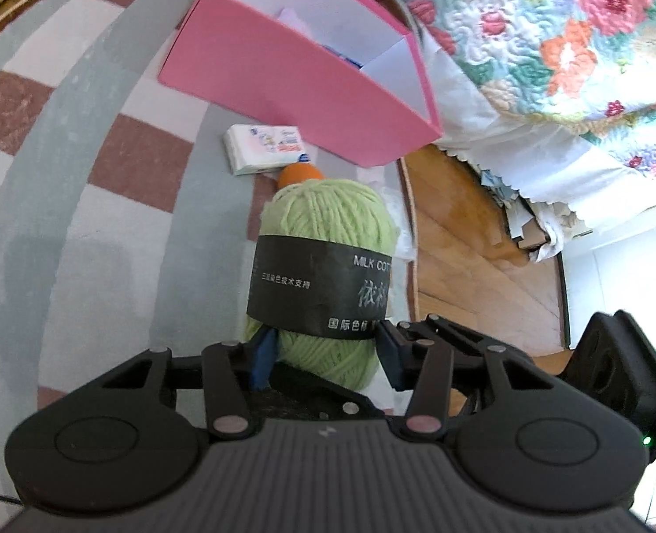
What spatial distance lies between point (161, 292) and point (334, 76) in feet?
0.707

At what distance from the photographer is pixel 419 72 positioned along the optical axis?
1.174 feet

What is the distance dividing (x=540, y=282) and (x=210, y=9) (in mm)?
1277

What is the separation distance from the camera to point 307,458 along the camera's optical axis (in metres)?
0.053

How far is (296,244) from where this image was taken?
0.393 feet

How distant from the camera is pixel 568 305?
1.407m

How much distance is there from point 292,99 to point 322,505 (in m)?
0.296

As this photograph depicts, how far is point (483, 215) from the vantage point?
0.709 m

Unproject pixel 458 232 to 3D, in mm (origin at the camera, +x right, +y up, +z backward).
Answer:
(237, 60, -564)

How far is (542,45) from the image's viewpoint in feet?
1.017

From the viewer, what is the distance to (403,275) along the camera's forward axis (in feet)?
1.300

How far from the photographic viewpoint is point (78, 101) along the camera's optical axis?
0.172m

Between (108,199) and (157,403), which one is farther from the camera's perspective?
(108,199)

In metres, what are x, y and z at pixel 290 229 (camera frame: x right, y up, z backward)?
(-0.014, 0.014, -0.126)

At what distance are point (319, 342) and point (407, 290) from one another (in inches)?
11.34

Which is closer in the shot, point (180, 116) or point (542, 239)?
point (180, 116)

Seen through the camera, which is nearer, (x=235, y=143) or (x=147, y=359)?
(x=147, y=359)
